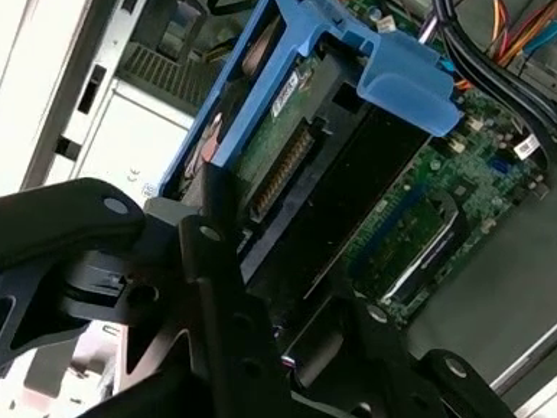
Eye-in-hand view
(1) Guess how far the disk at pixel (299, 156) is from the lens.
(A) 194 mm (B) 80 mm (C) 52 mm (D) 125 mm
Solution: (D) 125 mm
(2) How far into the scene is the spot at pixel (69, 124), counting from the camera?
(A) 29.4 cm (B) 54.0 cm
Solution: (A) 29.4 cm
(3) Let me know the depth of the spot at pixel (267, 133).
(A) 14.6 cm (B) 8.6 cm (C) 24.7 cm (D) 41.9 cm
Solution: (A) 14.6 cm
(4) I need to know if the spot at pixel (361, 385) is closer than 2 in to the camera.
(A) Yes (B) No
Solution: (B) No
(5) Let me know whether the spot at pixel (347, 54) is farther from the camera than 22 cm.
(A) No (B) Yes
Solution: (A) No
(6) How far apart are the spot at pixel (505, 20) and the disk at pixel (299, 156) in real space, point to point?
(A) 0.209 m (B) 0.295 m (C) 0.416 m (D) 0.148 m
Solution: (B) 0.295 m
